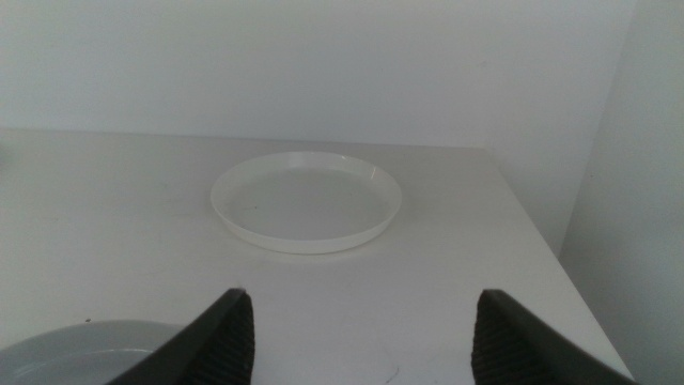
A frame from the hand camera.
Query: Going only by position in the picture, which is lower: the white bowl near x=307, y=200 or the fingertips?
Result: the fingertips
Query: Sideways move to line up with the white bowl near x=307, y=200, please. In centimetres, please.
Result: left: 4.2 centimeters
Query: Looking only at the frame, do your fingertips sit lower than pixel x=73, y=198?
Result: yes
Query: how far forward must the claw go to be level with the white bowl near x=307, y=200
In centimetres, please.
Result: 36.4 centimeters
